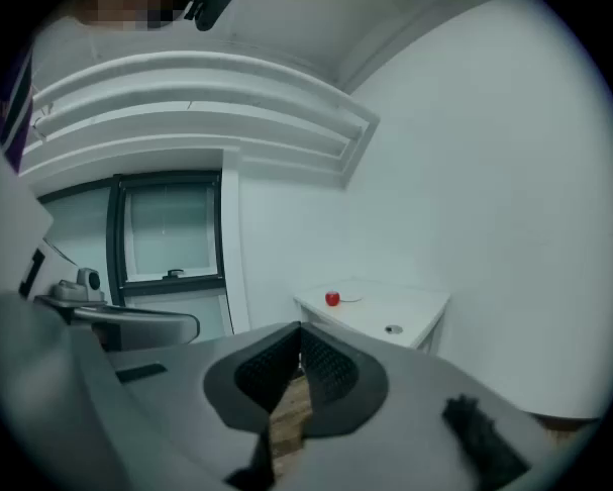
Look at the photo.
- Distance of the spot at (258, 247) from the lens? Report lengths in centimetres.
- Roughly 97.0 centimetres
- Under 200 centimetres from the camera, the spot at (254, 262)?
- Yes
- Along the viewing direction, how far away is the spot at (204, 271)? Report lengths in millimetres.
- Roughly 1046 millimetres
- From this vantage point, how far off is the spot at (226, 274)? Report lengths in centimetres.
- Roughly 82.8 centimetres
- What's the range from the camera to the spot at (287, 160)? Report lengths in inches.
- Roughly 43.7 inches
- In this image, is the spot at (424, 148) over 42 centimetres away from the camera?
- Yes
